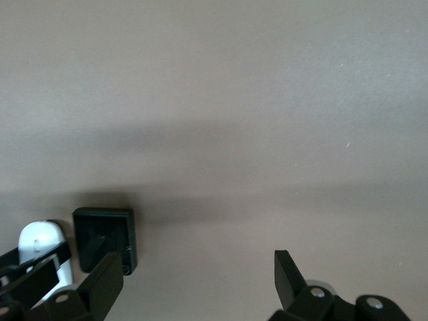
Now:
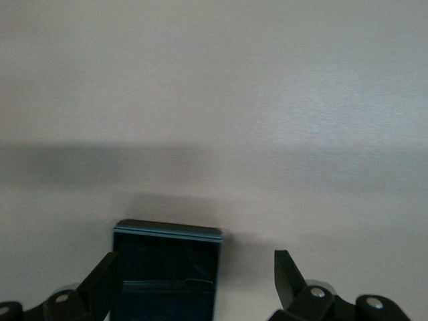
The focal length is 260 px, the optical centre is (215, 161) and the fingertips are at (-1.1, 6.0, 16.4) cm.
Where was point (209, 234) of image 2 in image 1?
[125, 212]
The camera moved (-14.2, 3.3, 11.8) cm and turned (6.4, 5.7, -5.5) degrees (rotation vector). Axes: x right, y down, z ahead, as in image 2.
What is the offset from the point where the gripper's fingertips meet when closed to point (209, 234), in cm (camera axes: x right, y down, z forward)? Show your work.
Match in image 1: (125, 212)
Lens distortion: small
Corrected for the turn = (125, 212) rotated by (-6.4, -5.7, 5.5) degrees = (86, 235)
Parallax in x = 86 − 209 = -123 px
Pixels from centre = 86 − 215 = -129 px
Depth = (focal length × move right − pixels from centre × move ahead) ÷ parallax = (260 × (-14.2) − (-129) × 11.8) ÷ (-123) = (-3692 − (-1522.2)) ÷ (-123) = -2169.8 ÷ (-123) = 17.6 cm
Right of the camera = (x − centre x) × depth ÷ focal length = (209 − 215) × 17.6 ÷ 260 = -0.4 cm
Down from the camera = (y − centre y) × depth ÷ focal length = (234 − 161) × 17.6 ÷ 260 = 4.9 cm
Offset = (right, down, depth) − fingertips = (-0.4, 4.9, 17.6) − (-1.1, 6.0, 16.4) = (0.7, -1.1, 1.2) cm
Would the fingertips close on that exact spot? maybe
